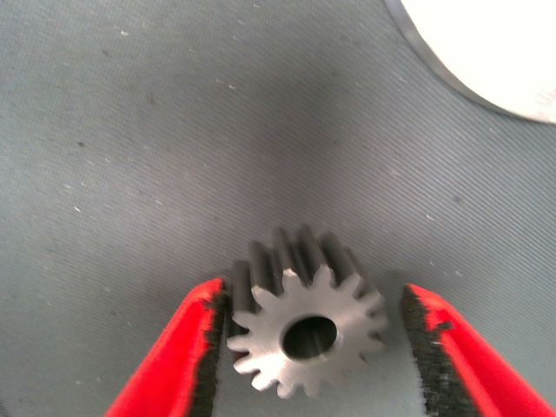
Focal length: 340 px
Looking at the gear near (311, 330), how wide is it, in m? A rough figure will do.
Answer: Something like 0.04 metres.
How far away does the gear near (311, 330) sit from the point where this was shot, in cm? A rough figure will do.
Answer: Its depth is about 9 centimetres.
